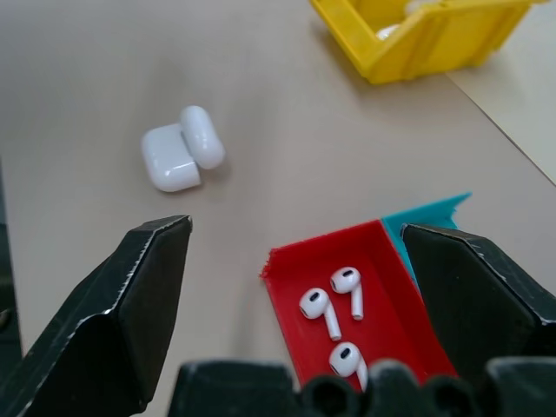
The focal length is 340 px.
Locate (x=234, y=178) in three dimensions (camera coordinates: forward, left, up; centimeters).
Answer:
(23.8, 2.8, 1.9)

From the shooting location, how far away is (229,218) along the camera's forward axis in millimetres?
221

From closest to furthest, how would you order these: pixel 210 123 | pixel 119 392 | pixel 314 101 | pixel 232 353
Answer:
pixel 119 392
pixel 232 353
pixel 210 123
pixel 314 101

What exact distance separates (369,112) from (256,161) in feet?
0.366

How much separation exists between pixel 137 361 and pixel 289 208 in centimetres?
17.4

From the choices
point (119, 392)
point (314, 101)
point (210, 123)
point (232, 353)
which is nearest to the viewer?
point (119, 392)

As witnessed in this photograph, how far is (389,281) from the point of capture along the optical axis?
196 millimetres

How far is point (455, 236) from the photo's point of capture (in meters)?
0.078

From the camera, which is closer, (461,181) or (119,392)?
(119,392)

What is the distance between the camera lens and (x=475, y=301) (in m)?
0.069

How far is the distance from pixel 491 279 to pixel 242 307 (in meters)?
0.147

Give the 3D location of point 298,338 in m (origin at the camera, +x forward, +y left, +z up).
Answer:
(0.184, -0.012, -0.071)

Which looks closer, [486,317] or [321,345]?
[486,317]

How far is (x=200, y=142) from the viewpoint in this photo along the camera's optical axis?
0.712ft

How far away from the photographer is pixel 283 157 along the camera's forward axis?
9.95 inches

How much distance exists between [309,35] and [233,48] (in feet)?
0.260

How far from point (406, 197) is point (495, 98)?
0.541ft

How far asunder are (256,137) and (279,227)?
0.077 m

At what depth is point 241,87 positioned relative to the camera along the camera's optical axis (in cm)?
28.6

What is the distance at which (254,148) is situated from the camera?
0.255 metres

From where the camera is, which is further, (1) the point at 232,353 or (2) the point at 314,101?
(2) the point at 314,101

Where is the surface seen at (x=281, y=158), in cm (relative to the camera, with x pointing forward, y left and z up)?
(25.2, -0.5, 3.5)

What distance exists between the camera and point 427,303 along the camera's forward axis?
89 mm
